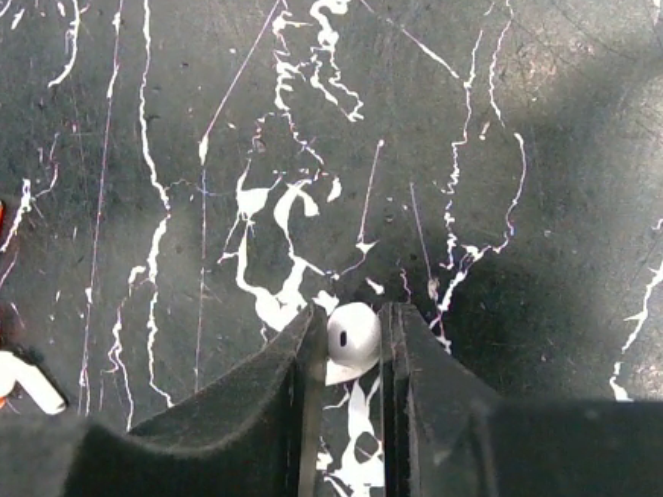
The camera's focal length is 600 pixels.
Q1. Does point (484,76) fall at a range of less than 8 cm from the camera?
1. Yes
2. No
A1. 2

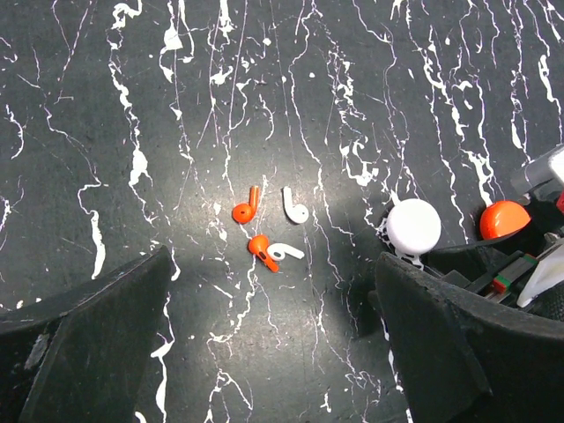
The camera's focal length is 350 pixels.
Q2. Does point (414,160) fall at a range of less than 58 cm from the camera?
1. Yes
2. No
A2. 1

